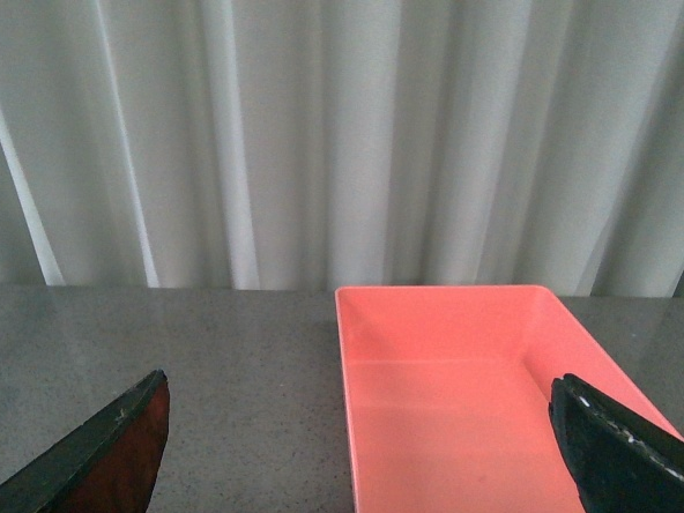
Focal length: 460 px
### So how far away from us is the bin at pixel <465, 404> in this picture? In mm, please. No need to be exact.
497 mm.

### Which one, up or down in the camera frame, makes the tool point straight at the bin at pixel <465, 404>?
Down.

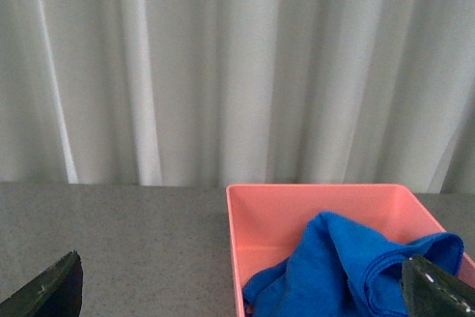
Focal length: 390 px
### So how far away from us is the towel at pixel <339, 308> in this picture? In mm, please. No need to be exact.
410 mm.

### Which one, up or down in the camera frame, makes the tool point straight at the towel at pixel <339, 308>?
Down.

